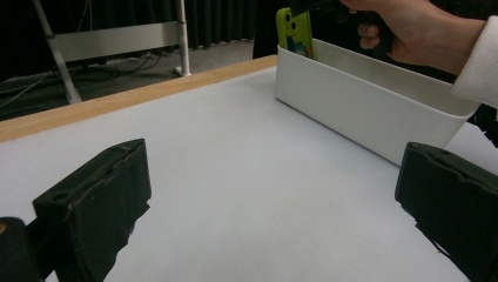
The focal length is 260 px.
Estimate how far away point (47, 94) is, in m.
1.598
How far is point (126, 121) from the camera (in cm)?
38.1
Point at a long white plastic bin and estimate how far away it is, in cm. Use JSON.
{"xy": [383, 103], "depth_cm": 32.0}
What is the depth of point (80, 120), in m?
0.409
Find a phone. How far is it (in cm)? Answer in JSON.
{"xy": [293, 26], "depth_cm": 41.8}
